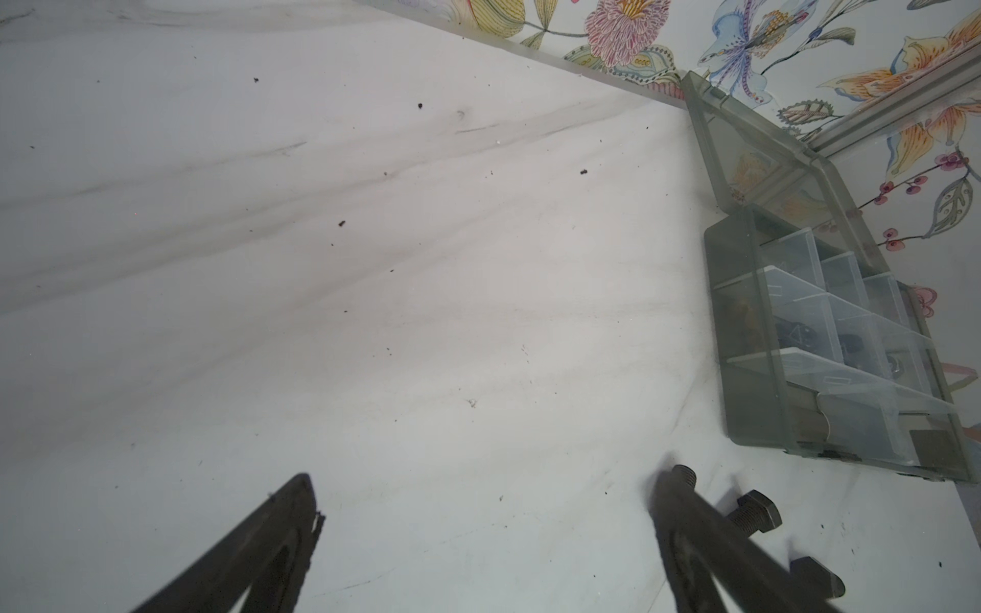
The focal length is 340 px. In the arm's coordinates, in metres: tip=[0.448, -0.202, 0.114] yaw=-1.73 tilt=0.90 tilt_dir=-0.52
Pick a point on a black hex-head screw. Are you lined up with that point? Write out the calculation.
Black hex-head screw: at (757, 516)
Spot straight below the gripper: (408, 464)
Gap right in the image ≈ 0.246 m
Gap up in the image ≈ -0.038 m
Image right, in the arm's axes = (cos(yaw), sin(yaw)) = (cos(-1.73), sin(-1.73)) = (-0.159, -0.987)
Image up, in the arm's axes = (-sin(yaw), cos(yaw)) = (0.987, -0.159)
Move = gap right * image right + gap up * image up = 0.246 * (-0.159, -0.987) + (-0.038) * (0.987, -0.159) = (-0.077, -0.237) m
Target = tip + move = (0.448, -0.202) + (-0.077, -0.237) = (0.371, -0.439) m
Distance to move = sqrt((-0.077)^2 + (-0.237)^2) = 0.249 m
Lined up (within 0.02 m)? 0.249 >= 0.02, so no
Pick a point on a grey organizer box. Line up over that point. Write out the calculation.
Grey organizer box: at (833, 377)
Spot straight below the gripper: (408, 464)
Gap right in the image ≈ 0.354 m
Gap up in the image ≈ 0.055 m
Image right, in the arm's axes = (cos(yaw), sin(yaw)) = (cos(-1.73), sin(-1.73)) = (-0.159, -0.987)
Image up, in the arm's axes = (-sin(yaw), cos(yaw)) = (0.987, -0.159)
Move = gap right * image right + gap up * image up = 0.354 * (-0.159, -0.987) + 0.055 * (0.987, -0.159) = (-0.002, -0.358) m
Target = tip + move = (0.448, -0.202) + (-0.002, -0.358) = (0.446, -0.560) m
Distance to move = sqrt((-0.002)^2 + (-0.358)^2) = 0.358 m
Lined up before the move (within 0.02 m)? 0.358 >= 0.02, so no
